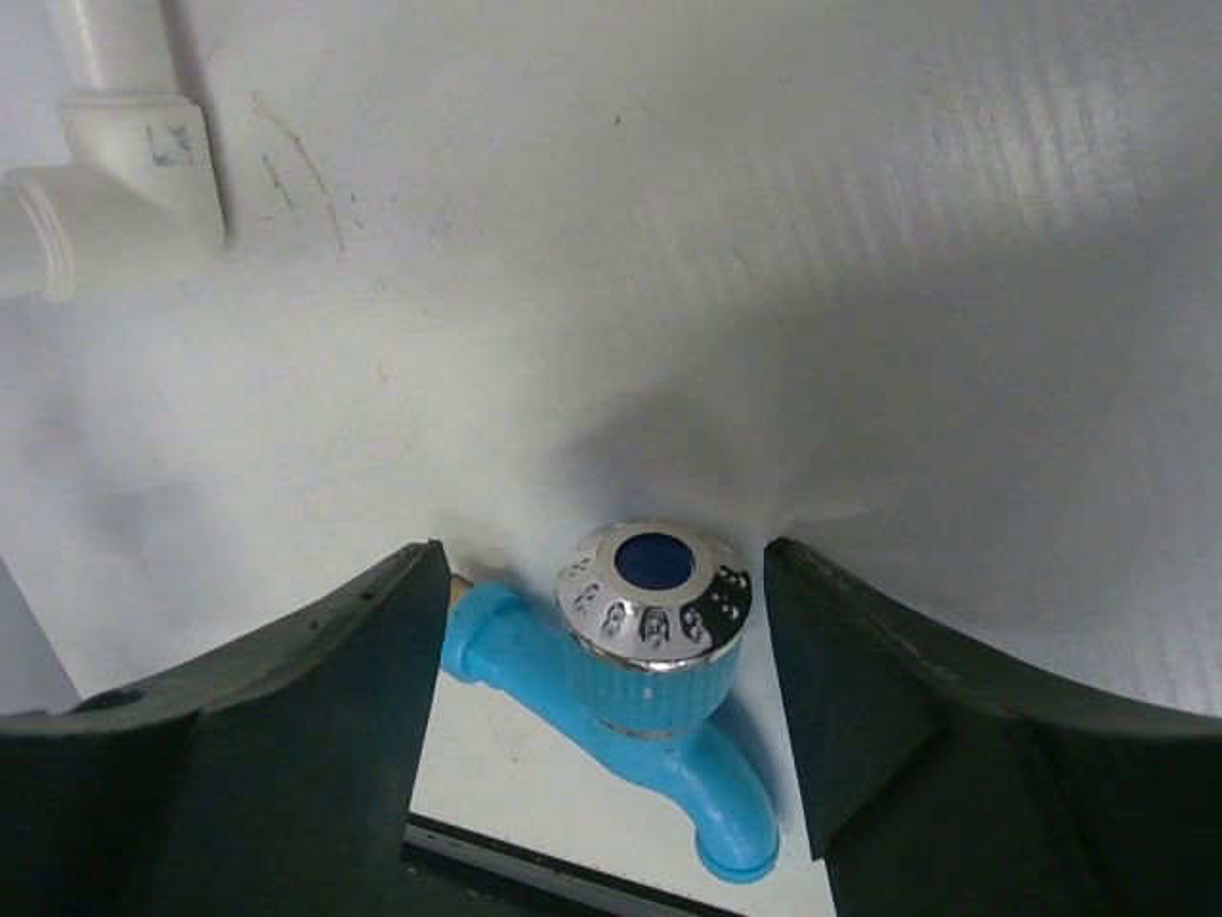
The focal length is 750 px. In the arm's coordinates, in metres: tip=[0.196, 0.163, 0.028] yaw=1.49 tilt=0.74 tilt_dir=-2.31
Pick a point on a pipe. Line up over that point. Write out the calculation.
Pipe: pixel (499, 648)
Where the gripper would land: (606, 556)
Gap right in the picture ≈ -0.038 m
Gap up in the picture ≈ -0.044 m
Picture right, in the arm's axes = (cos(yaw), sin(yaw)) = (cos(1.49), sin(1.49)) = (0.081, 0.997)
Picture up, in the arm's axes = (-sin(yaw), cos(yaw)) = (-0.997, 0.081)
Move = gap right * picture right + gap up * picture up = -0.038 * (0.081, 0.997) + (-0.044) * (-0.997, 0.081) = (0.041, -0.041) m
Goal = tip + move = (0.196, 0.163) + (0.041, -0.041) = (0.237, 0.122) m
Distance to move = sqrt(0.041^2 + (-0.041)^2) = 0.058 m
Already lined up (within 0.02 m)? 0.058 >= 0.02, so no
